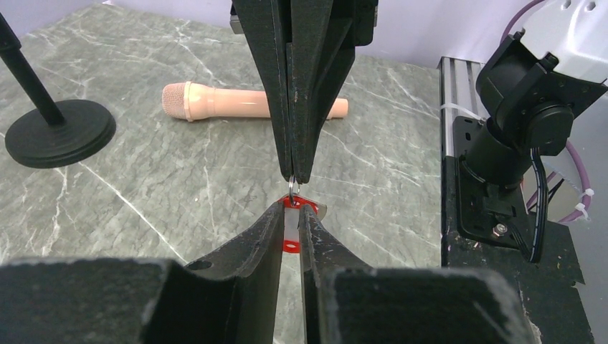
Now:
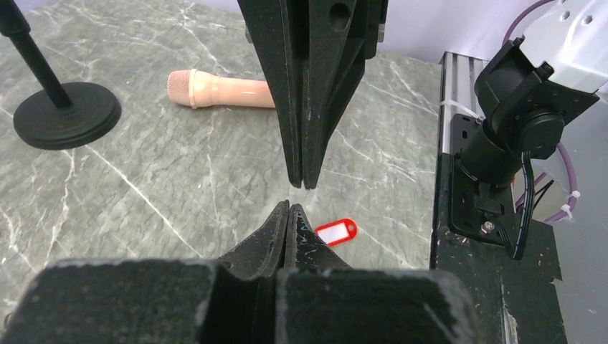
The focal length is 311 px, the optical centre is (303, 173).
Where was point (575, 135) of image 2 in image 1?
[581, 132]
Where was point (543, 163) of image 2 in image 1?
[552, 161]
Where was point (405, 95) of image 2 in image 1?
[404, 100]
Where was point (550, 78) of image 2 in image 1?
[555, 69]
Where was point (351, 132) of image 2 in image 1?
[351, 138]
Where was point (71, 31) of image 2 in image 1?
[67, 52]
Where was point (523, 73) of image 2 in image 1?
[526, 67]
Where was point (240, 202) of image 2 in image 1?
[239, 214]
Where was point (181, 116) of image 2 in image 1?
[176, 129]
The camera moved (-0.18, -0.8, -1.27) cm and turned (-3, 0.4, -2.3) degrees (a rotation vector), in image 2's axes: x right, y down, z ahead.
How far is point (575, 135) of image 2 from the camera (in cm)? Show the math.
Match in image 1: (581, 132)
Lens distortion: small
Corrected for the turn = (581, 132) rotated by (3, -0.4, 2.3) degrees = (581, 127)
Disparity in y = 127 - 135 = -8 px, too small to triangulate
Depth ~ 44.7 cm
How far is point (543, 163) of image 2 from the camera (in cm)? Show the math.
Match in image 1: (552, 161)
Lens distortion: small
Corrected for the turn = (552, 161) rotated by (3, -0.4, 2.3) degrees = (550, 155)
Disparity in y = 155 - 163 = -8 px, too small to triangulate
Depth ~ 40.6 cm
